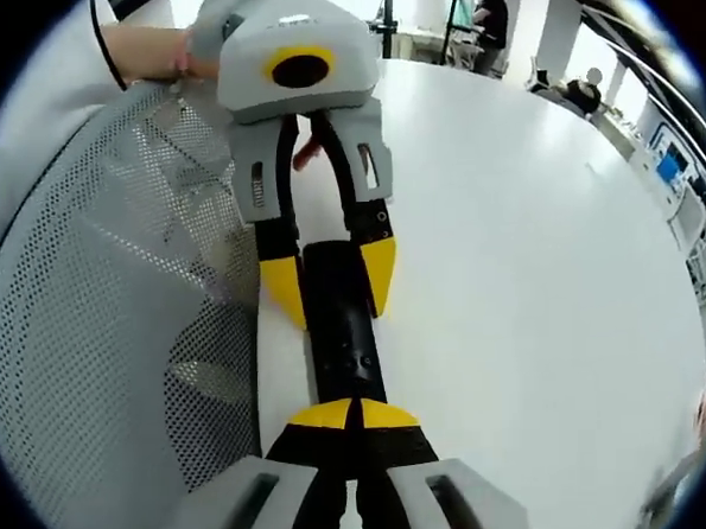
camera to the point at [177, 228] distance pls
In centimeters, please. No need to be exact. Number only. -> 18
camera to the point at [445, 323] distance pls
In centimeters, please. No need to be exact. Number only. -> 16
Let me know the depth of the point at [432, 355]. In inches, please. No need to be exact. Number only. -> 6
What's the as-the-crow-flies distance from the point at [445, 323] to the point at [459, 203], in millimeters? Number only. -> 120
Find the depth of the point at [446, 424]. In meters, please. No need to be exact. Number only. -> 0.12
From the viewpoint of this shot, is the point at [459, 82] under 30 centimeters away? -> Nope.
